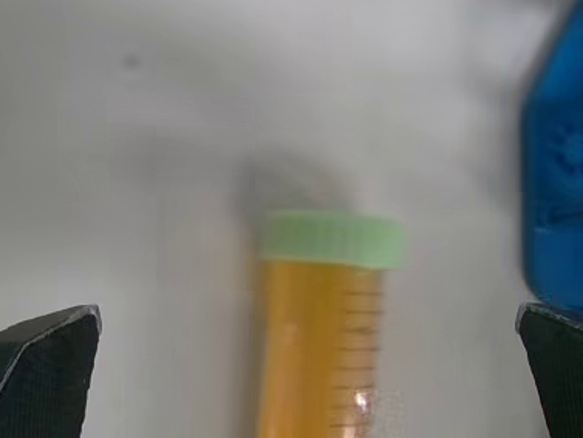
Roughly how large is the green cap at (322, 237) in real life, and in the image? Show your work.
Actual size ≈ 3.5 cm
Opposite edges: (264, 232), (402, 245)
Apparent size = √((402 - 264)² + (245 - 232)²) = 139 px
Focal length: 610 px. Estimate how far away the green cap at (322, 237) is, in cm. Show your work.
Distance from the camera = focal length · actual size / apparent size = 610 · 3.5 / 139 = 15.4 cm
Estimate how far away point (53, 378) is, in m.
0.08
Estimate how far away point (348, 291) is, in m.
0.15
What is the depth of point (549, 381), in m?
0.09
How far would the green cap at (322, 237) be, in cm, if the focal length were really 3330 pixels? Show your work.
Distance from the camera = focal length · actual size / apparent size = 3330 · 3.5 / 139 = 83.8 cm
